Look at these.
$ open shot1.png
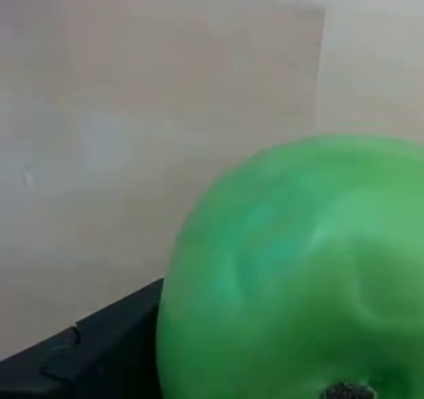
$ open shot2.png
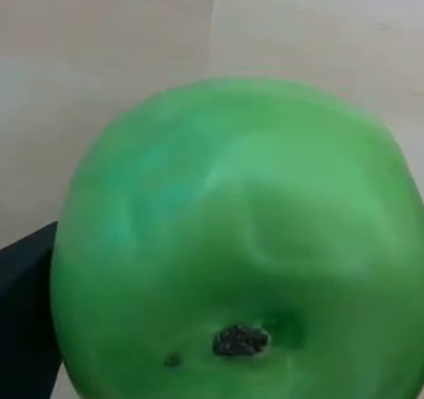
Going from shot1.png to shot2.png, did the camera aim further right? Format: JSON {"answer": "yes"}
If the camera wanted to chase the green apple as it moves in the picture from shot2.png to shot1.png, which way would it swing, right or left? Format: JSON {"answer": "right"}
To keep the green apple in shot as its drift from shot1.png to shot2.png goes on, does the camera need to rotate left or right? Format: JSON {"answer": "left"}
